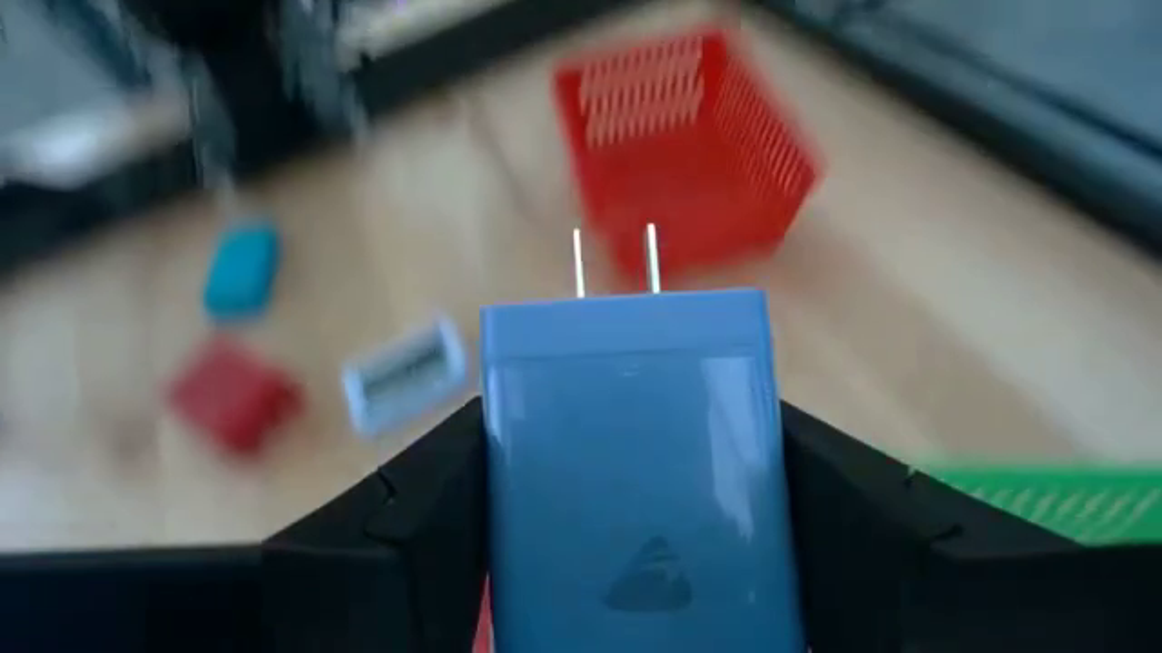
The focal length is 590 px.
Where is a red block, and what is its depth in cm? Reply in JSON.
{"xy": [236, 398], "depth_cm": 29.3}
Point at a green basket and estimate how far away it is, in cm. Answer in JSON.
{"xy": [1095, 505], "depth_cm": 18.2}
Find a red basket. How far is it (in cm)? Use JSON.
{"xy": [692, 156], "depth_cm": 37.7}
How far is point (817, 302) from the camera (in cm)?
30.0
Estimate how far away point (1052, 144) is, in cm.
31.2
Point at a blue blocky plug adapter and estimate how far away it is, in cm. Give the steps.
Location: (643, 554)
Edge pixels: (489, 449), (781, 436)
Apparent span = √((781 - 489)² + (449 - 436)²) = 292 px
Actual span ≈ 4.2 cm
Depth = focal length × actual span / apparent span = 590 × 4.2 / 292 = 8.5 cm
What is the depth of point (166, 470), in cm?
30.9
